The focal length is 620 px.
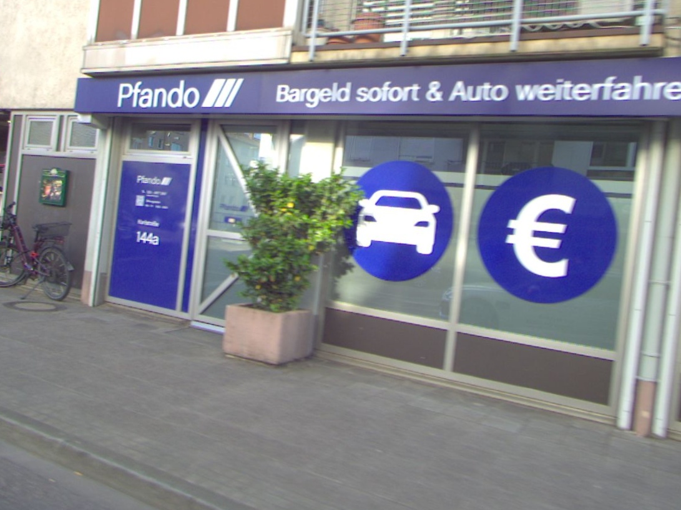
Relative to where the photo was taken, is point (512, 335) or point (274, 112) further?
point (274, 112)

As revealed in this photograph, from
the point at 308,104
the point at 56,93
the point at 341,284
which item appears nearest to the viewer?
the point at 308,104

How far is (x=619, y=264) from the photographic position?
219 inches

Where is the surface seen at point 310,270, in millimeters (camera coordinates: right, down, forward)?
(-305, 149, 6085)

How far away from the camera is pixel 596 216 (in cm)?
559

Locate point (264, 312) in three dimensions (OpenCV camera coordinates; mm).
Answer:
(-808, 575, 6435)

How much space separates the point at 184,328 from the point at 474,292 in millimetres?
3429

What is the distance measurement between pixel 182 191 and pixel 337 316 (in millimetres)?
2586

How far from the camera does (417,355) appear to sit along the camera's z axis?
6.24 m

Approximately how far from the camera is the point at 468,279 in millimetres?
6058

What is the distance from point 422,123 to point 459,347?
220 cm

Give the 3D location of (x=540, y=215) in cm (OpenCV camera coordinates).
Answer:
(181, -35, 581)

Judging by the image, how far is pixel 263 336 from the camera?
5.89m

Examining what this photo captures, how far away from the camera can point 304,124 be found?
706 cm

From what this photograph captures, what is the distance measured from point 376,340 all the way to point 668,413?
2568 mm

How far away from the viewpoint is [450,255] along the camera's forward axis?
20.0 feet

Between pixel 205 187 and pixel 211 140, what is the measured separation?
56cm

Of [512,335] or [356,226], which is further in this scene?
[356,226]

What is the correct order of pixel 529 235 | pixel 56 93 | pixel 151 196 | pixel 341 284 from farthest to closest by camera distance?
pixel 56 93 → pixel 151 196 → pixel 341 284 → pixel 529 235

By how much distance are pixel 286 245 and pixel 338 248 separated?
1.18 meters

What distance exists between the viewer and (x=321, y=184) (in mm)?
6208

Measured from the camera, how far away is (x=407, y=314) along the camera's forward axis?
6.37 meters

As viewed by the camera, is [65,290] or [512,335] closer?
[512,335]
